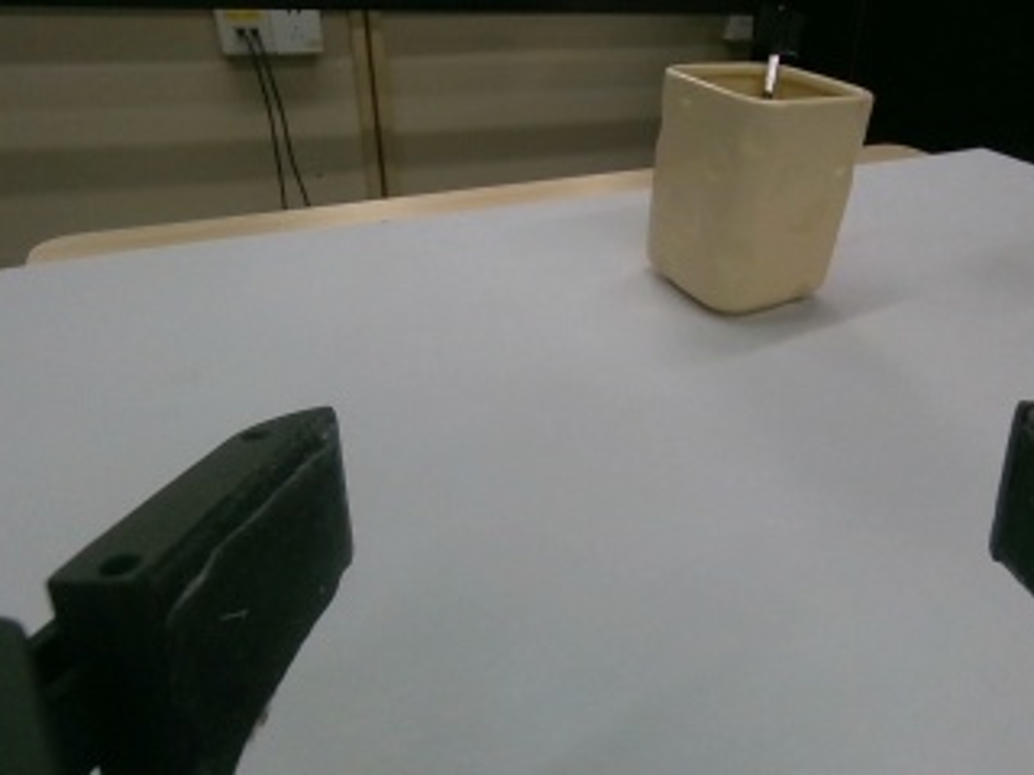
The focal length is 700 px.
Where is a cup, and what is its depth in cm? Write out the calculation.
Location: (754, 159)
Edges: (736, 310), (767, 99)
Size in pixels = √((767 - 736)² + (310 - 99)²) = 213 px
Physical size ≈ 10.1 cm
Depth = focal length × physical size / size in pixels = 700 × 10.1 / 213 = 33.2 cm
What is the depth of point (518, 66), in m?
1.508
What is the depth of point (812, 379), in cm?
32.3
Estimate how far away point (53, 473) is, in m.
0.239
